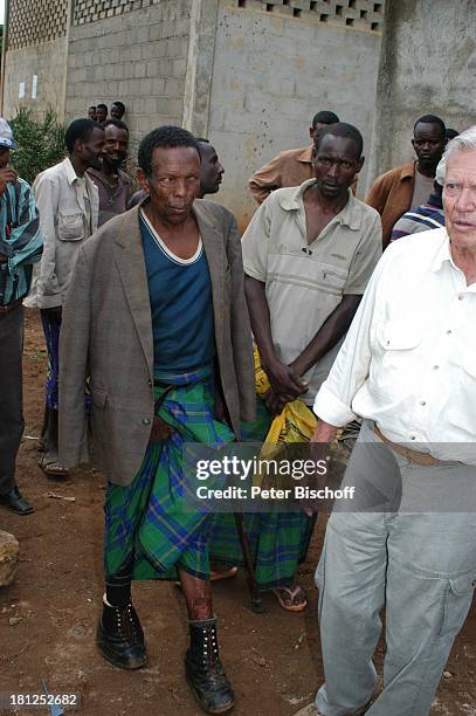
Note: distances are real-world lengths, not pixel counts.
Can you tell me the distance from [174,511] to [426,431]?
103 centimetres

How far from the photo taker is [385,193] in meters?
5.17

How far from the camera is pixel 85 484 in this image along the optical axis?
14.7 ft

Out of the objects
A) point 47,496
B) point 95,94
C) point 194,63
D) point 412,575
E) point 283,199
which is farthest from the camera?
point 95,94

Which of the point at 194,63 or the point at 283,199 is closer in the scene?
the point at 283,199

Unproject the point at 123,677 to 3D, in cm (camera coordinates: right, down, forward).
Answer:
(-41, 113, 287)

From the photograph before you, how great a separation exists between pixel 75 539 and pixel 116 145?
312cm

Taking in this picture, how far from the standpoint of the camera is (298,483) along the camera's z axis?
3.42m

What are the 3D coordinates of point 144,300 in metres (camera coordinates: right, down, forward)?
(-0.31, -0.19, 2.69)

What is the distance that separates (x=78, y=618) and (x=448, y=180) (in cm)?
218

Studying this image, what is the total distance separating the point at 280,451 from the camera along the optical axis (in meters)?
3.35

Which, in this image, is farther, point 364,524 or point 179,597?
point 179,597

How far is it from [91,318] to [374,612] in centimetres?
132

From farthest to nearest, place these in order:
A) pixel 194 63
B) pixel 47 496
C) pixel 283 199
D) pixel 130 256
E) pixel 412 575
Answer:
pixel 194 63
pixel 47 496
pixel 283 199
pixel 130 256
pixel 412 575

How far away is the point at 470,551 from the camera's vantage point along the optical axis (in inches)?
86.7

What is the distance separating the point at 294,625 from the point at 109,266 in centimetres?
166

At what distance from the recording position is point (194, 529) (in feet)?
9.11

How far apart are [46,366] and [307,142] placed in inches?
185

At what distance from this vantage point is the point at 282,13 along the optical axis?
354 inches

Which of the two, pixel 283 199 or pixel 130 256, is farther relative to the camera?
pixel 283 199

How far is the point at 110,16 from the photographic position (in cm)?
1077

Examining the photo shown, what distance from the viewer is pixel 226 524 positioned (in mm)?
3377

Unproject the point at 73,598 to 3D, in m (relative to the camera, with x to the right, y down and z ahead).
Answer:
(-0.68, 0.99, 3.34)
